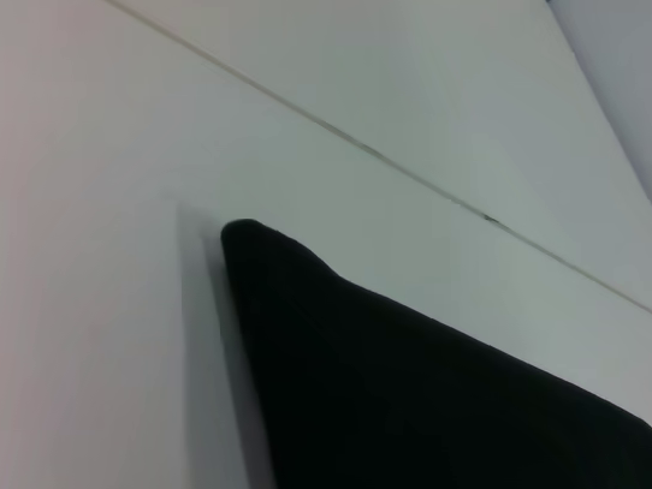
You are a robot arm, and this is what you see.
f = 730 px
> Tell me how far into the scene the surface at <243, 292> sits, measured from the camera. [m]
0.246 m
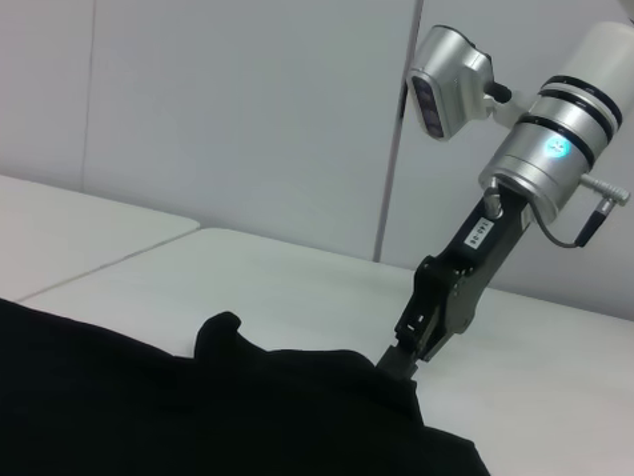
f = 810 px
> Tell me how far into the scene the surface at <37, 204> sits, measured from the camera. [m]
0.895 m
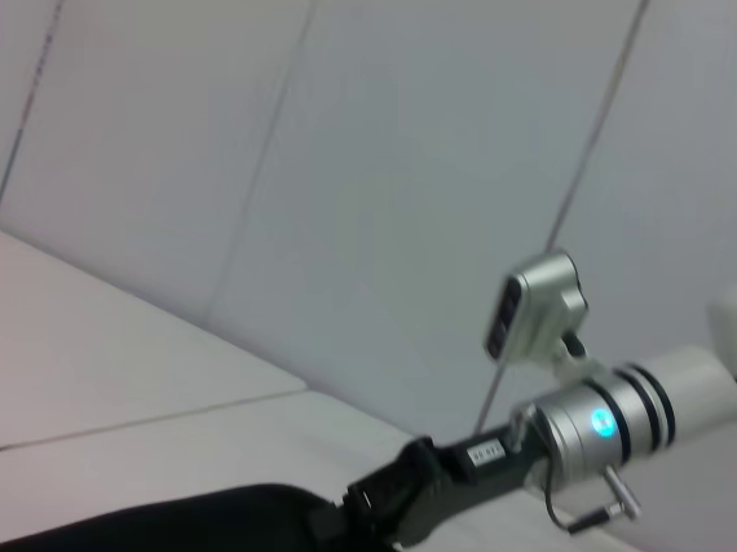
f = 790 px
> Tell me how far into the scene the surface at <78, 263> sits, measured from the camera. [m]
1.079 m
